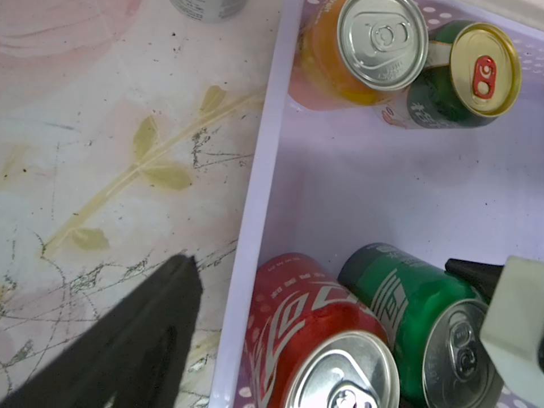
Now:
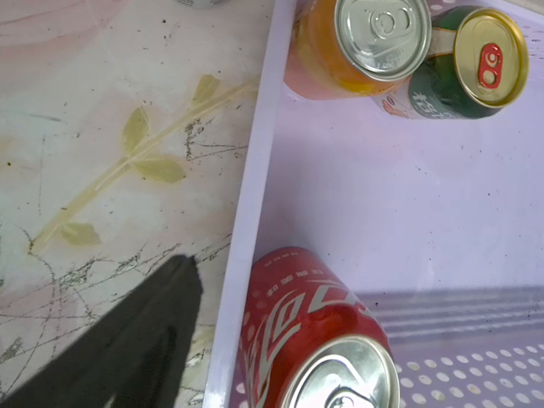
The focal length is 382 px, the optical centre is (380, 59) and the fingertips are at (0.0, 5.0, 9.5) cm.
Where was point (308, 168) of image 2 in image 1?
[311, 177]
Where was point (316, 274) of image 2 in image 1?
[318, 277]
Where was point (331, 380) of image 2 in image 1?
[334, 374]
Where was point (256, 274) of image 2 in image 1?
[260, 279]
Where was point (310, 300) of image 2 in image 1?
[314, 299]
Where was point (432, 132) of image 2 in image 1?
[430, 141]
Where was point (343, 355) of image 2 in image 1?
[346, 349]
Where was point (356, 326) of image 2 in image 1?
[358, 323]
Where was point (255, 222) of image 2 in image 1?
[259, 229]
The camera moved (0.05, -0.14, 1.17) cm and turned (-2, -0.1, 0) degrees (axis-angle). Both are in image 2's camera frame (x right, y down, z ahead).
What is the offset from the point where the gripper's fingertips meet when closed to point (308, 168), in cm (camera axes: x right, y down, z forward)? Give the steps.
Match in image 1: (311, 177)
Lens distortion: small
Corrected for the turn = (311, 177) rotated by (2, 0.1, 0) degrees = (312, 163)
Disparity in y = 163 − 168 = -5 px, too small to triangulate
Depth ≈ 27.8 cm
Right of the camera ≈ -5.2 cm
Down from the camera ≈ 7.4 cm
From the fingertips = (right, down, depth) − fingertips = (-5.2, 7.4, 27.8) − (0.0, 5.0, 9.5) = (-5.2, 2.4, 18.3) cm
Would closing now pinch that exact spot? no
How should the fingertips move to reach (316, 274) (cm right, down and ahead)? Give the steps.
Match in image 1: (318, 277)
Lens distortion: small
Corrected for the turn = (318, 277) rotated by (2, 0.1, 0) degrees = (320, 260)
Disparity in y = 260 − 274 = -14 px
Pixels from centre = 260 − 59 = 201 px
Depth = (focal length × move down − pixels from centre × move ahead) / disparity = (382 × (-0.14) − 201 × 1.17) / (-14) = (-53.48 − 235.17) / (-14) = -288.65 / (-14) = 20.6 cm
Right of the camera ≈ -3.4 cm
Down from the camera ≈ 10.9 cm
From the fingertips = (right, down, depth) − fingertips = (-3.4, 10.9, 20.6) − (0.0, 5.0, 9.5) = (-3.4, 5.9, 11.1) cm
Would closing now pinch that exact spot? no
